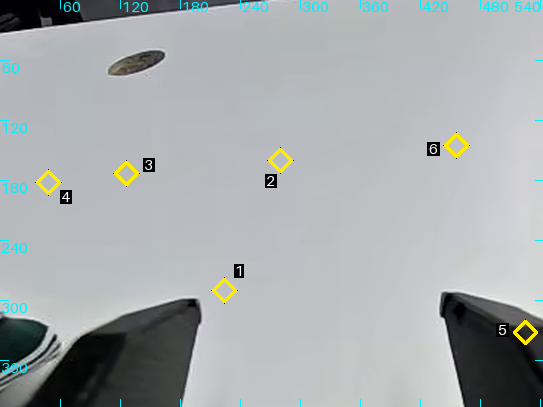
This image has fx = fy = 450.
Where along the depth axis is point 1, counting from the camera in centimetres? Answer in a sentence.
Point 1 lies at roughly 20.1 cm from the camera.

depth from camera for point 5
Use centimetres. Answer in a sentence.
Measured from the camera, point 5 is 6.4 cm away.

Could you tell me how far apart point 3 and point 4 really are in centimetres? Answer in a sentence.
A straight line from point 3 to point 4 would be 5.7 cm long.

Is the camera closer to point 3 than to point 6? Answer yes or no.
No

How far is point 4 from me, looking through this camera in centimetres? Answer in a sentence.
Relative to the camera, point 4 sits at a depth of 32.3 cm.

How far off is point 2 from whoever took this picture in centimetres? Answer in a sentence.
Looking through the camera, point 2 is about 27.3 cm away.

